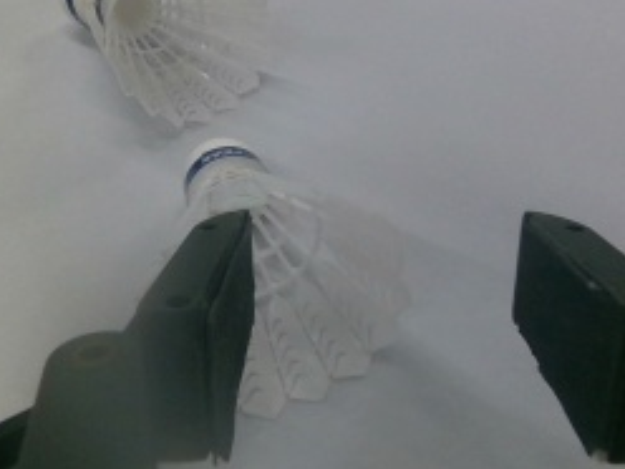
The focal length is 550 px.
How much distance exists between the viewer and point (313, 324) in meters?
0.15

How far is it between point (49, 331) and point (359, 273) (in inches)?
3.57

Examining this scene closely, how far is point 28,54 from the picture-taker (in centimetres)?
24.7

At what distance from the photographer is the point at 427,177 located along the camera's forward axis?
0.18m

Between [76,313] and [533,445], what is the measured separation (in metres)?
0.13

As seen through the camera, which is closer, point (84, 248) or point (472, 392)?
point (472, 392)

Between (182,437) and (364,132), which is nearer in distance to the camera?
(182,437)

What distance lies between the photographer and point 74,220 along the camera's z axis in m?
0.18

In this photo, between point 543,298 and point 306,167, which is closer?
point 543,298

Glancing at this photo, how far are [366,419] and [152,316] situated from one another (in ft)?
0.27

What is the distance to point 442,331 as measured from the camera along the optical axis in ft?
0.49

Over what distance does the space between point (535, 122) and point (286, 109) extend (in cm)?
9.3

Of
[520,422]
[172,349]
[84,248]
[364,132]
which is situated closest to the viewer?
[172,349]

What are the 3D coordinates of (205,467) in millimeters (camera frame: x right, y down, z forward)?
(-26, 56, 134)

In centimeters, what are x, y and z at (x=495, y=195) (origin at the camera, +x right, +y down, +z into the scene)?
(6.0, -1.3, 17.6)

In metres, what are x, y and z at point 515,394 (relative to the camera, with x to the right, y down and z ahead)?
(0.051, 0.040, 0.137)

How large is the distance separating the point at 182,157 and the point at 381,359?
10.4 centimetres

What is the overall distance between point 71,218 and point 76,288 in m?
0.03

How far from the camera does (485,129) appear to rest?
0.637ft

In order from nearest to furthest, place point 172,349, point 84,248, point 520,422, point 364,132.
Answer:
point 172,349 → point 520,422 → point 84,248 → point 364,132

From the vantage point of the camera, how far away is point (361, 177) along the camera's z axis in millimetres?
185

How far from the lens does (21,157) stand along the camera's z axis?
0.21 metres

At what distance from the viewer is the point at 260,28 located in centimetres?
22.1
